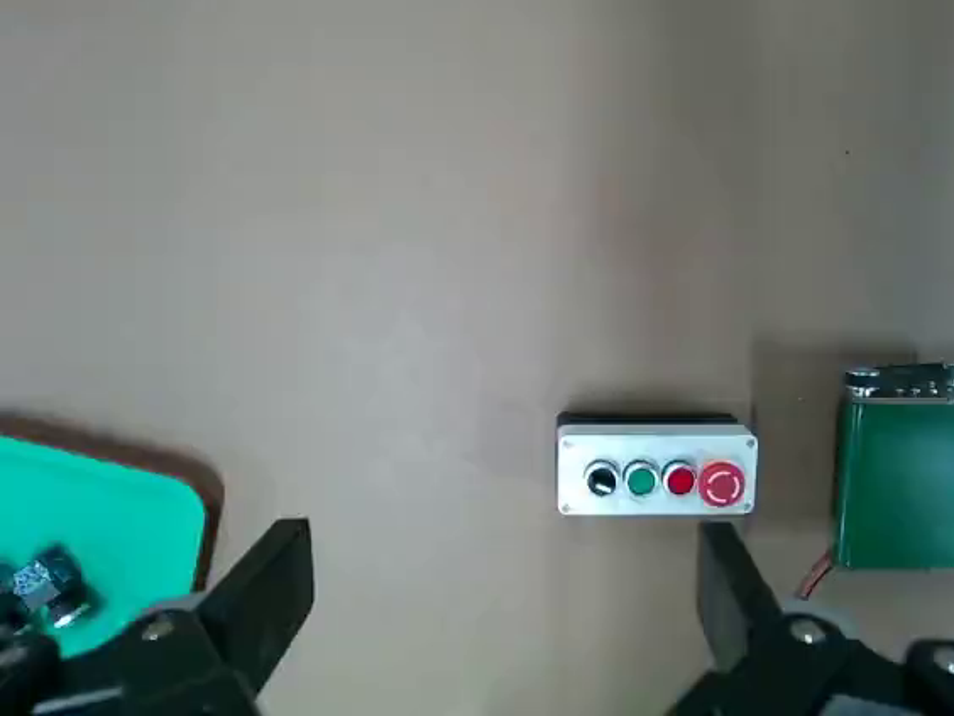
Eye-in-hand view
Query: What is the depth gap between the gripper fingertips and the white control box at 618,469, along the approach direction only (cm)?
Result: 38.9
Query: How far left/right must the TCP travel to sit in line with the white control box at 618,469 (cm)?
Result: right by 6.4
Query: Lateral offset, tool tip to the red button at 723,479 (cm)?
Result: right by 15.1
Query: Is the red button at 723,479 beyond where the jaws end up after a 17 cm advance along their pointing direction? Yes or no?
Result: Yes.
